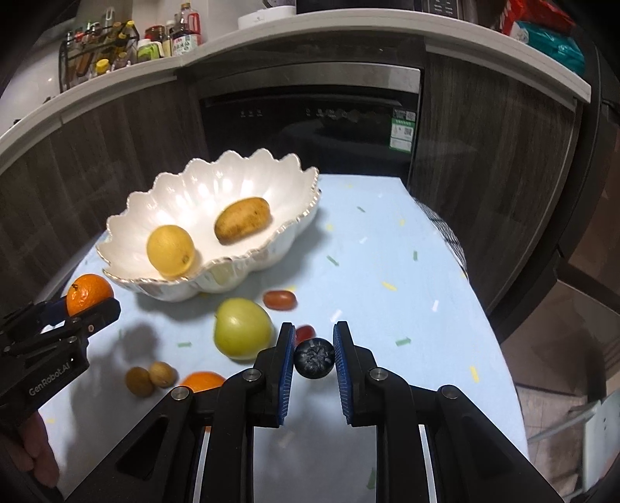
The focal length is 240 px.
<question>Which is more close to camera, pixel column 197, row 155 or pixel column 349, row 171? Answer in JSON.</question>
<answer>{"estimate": "pixel column 349, row 171"}</answer>
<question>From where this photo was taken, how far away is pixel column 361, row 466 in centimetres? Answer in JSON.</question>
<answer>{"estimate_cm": 11.5}</answer>
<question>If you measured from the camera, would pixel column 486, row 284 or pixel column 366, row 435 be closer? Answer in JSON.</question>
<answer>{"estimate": "pixel column 366, row 435"}</answer>
